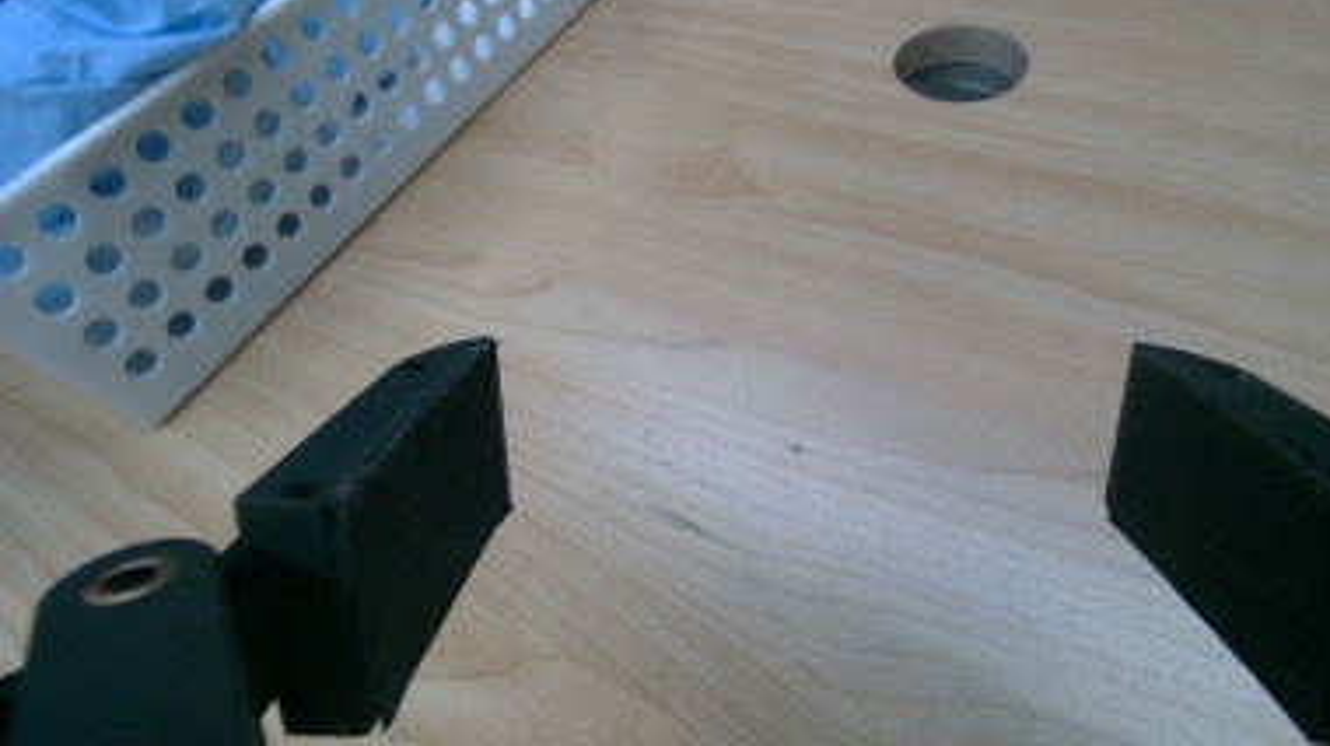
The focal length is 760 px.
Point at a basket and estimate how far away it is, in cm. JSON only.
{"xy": [187, 211], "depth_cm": 22.2}
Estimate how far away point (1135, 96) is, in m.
0.269
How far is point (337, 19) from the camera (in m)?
0.241
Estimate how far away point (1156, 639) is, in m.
0.164
